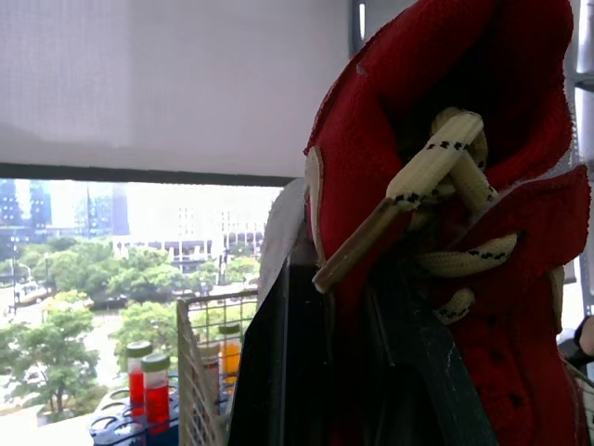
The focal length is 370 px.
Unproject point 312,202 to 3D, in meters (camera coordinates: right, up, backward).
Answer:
(0.003, 0.004, -0.074)

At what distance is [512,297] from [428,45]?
0.06m

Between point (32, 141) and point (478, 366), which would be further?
point (32, 141)

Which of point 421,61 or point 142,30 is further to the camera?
point 142,30

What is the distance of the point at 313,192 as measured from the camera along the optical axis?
0.07 metres

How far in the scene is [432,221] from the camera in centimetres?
7.4

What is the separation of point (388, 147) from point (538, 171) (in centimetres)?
3.1

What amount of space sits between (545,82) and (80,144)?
3.082 feet

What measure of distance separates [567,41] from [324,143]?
4.8 centimetres

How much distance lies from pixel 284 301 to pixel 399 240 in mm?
26

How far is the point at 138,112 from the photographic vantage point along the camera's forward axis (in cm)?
87.2

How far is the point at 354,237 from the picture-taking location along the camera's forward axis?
0.212 ft

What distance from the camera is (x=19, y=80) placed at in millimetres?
762

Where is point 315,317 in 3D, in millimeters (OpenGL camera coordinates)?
(3, -17, -63)

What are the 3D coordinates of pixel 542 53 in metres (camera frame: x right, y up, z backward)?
(0.045, 0.031, -0.068)

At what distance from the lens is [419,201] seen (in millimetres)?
62

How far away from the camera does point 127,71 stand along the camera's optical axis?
853 millimetres

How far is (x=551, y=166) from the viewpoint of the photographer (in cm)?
7.1

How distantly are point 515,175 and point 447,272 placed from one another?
0.074 feet

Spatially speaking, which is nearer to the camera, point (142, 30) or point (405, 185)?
point (405, 185)

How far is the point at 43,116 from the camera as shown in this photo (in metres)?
0.79
